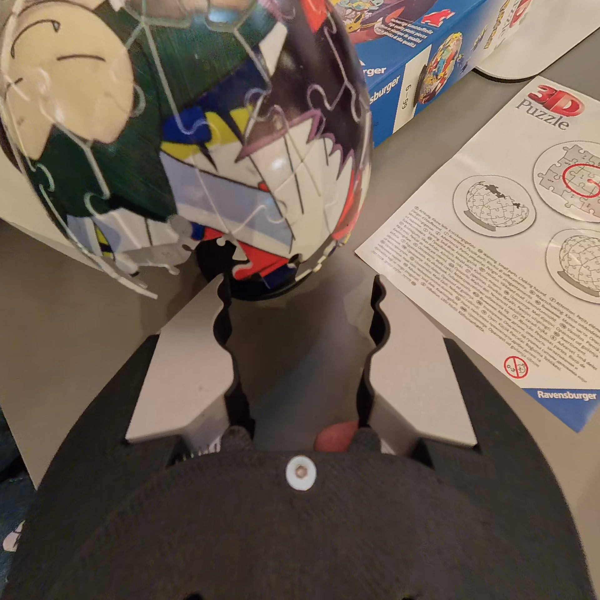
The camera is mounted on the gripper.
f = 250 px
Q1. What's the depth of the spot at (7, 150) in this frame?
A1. 6.5 centimetres

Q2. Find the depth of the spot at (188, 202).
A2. 6.0 centimetres

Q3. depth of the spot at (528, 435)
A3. 6.0 centimetres

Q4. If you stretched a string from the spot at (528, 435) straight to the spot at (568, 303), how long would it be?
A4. 13.4 centimetres

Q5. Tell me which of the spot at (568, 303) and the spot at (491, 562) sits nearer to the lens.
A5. the spot at (491, 562)

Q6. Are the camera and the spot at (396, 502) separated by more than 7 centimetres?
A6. no

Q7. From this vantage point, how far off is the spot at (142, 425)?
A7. 6.1 centimetres

